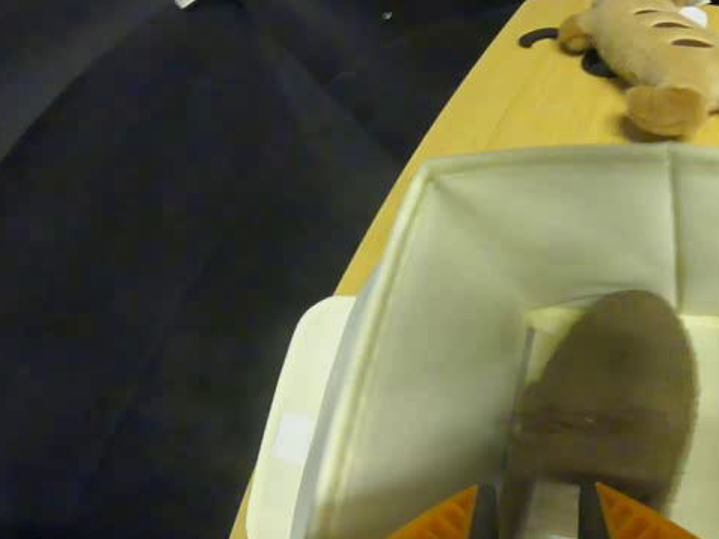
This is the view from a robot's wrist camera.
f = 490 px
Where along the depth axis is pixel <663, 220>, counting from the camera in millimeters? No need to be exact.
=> Approx. 167 mm.
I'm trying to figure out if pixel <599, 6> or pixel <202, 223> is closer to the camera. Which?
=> Pixel <599, 6>.
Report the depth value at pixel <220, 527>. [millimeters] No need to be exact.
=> Approx. 804 mm.
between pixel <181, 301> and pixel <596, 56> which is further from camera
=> Pixel <181, 301>.
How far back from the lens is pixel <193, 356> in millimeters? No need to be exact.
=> Approx. 755 mm.
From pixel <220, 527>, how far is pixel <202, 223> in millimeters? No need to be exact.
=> Approx. 622 mm.
